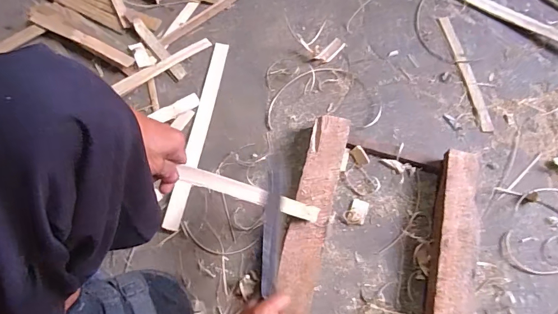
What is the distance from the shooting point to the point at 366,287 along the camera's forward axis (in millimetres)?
572

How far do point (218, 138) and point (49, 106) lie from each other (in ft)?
1.473

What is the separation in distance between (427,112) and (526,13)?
1.101ft

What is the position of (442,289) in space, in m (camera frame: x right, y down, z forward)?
(0.225, 0.182, 0.529)

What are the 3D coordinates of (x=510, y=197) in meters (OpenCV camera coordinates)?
(0.381, 0.067, 0.635)

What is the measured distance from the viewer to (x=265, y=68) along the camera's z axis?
712 mm

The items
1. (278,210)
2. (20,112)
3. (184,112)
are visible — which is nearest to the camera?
(20,112)

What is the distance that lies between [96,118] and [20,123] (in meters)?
0.038

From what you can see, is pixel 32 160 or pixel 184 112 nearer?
pixel 32 160

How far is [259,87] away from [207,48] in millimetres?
130

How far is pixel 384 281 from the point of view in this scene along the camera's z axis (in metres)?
0.576

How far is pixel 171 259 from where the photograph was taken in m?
0.575

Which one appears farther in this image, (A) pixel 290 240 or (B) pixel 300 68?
(B) pixel 300 68

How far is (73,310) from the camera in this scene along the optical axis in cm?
41.0

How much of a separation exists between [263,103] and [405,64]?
284 millimetres

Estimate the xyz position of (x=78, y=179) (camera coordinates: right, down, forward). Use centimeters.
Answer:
(-12.3, 1.4, 23.6)

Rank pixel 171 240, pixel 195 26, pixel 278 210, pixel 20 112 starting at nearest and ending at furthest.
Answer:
pixel 20 112 → pixel 278 210 → pixel 171 240 → pixel 195 26

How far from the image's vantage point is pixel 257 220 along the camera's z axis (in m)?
0.605

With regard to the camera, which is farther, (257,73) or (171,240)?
(257,73)

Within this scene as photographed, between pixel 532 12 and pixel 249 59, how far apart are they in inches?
23.16

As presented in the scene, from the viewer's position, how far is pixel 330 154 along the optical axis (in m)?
0.596

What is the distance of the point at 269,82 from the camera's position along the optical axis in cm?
69.8

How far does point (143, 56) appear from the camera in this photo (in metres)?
0.696
